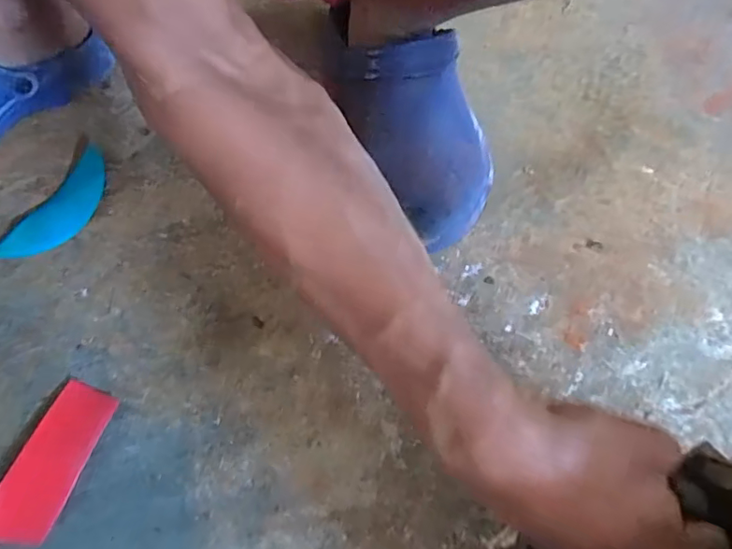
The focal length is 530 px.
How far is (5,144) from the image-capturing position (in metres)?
0.427

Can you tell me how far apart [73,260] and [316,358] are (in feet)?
0.692

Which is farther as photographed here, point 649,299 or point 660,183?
point 660,183

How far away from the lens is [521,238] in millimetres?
469

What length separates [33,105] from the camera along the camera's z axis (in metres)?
0.426

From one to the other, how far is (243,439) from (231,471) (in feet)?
0.074

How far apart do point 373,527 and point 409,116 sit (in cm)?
29.9

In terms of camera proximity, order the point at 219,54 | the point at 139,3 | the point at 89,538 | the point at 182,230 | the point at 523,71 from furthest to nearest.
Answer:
1. the point at 523,71
2. the point at 182,230
3. the point at 89,538
4. the point at 219,54
5. the point at 139,3

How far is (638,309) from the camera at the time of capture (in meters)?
0.456

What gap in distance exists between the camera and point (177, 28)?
0.719 feet

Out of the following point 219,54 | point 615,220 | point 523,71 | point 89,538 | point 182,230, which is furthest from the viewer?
point 523,71

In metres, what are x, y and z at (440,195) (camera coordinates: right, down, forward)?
(0.054, -0.060, 0.417)

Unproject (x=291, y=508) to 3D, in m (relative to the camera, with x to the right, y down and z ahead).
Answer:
(-0.052, 0.158, 0.351)

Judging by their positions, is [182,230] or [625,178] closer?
[182,230]

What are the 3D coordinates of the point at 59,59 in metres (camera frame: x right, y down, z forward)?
(-0.260, -0.183, 0.420)

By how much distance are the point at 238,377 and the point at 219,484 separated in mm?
75

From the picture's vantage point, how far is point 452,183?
0.423 metres

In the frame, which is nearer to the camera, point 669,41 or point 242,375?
point 242,375

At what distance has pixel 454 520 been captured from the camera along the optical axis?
1.195 ft

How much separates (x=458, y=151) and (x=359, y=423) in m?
0.222

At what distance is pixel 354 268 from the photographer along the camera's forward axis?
24.5 centimetres

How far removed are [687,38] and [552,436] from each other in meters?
0.545

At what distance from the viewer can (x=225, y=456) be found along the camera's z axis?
35.8 cm
